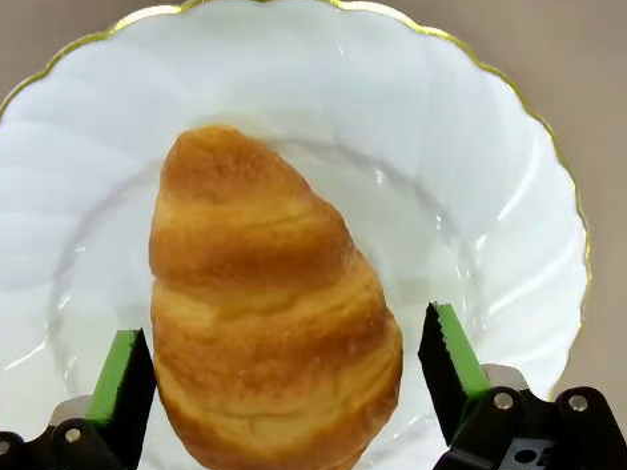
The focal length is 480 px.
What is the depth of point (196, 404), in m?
0.112
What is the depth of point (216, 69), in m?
0.115
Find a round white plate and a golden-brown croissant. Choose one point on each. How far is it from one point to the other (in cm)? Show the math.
Round white plate: at (459, 176), depth ≈ 12.4 cm
Golden-brown croissant: at (270, 329), depth ≈ 10.6 cm
Offset in the image plane ≈ 6.4 cm
Depth offset = 12.4 - 10.6 = 1.8 cm
Total distance = √(offset in the image plane² + depth offset²) = √(6.4² + 1.8²) = 6.6 cm
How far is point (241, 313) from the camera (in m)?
0.107
